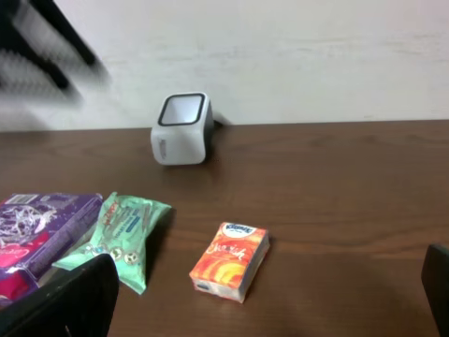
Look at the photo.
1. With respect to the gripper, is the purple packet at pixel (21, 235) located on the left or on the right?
left
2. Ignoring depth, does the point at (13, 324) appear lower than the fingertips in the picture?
yes
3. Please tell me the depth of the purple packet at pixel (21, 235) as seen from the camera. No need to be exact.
29cm
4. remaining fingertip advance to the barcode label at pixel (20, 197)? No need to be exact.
23cm
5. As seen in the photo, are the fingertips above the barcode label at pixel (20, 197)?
no
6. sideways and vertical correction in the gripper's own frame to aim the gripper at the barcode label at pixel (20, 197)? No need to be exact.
left 29cm; down 11cm
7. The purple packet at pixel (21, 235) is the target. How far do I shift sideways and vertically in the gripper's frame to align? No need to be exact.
left 24cm; down 11cm
